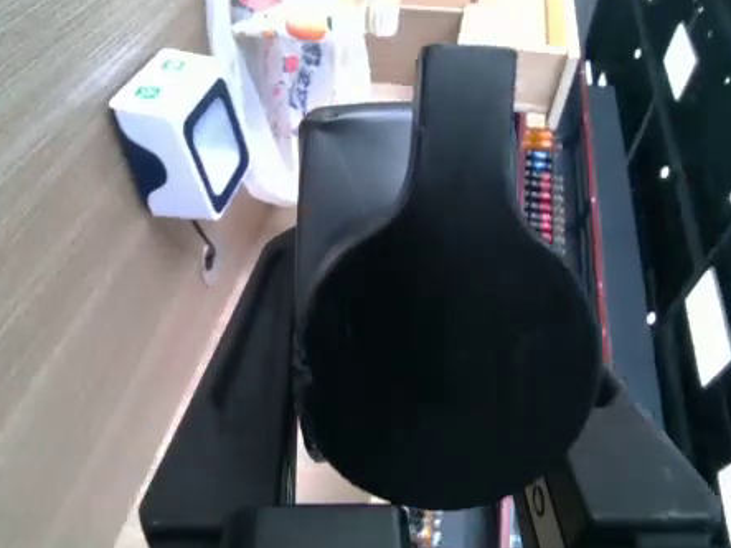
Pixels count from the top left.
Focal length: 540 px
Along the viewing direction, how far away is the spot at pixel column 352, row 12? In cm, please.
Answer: 52.0 cm.
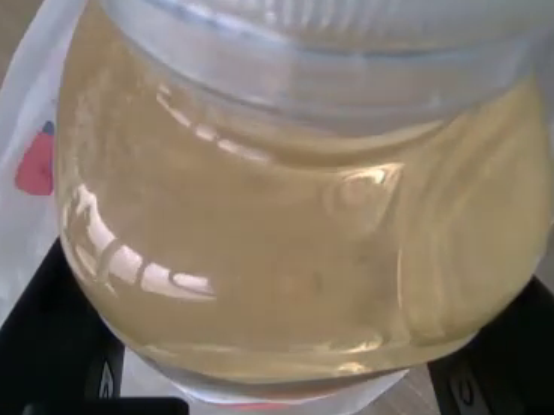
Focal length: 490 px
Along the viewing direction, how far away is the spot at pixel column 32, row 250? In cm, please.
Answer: 18.6 cm.
